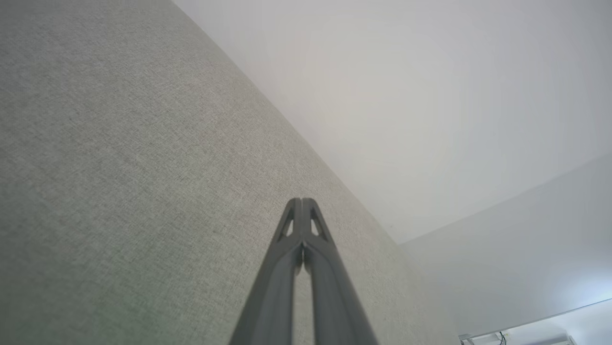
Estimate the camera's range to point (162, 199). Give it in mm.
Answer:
175 millimeters.
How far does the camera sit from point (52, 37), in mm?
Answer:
About 179 millimeters.
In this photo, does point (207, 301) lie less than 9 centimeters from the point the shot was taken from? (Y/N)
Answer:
N.
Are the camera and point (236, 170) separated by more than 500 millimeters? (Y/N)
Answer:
N.
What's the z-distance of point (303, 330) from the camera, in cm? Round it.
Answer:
About 20 centimeters.
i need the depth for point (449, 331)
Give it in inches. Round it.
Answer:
Roughly 19 inches from the viewpoint.
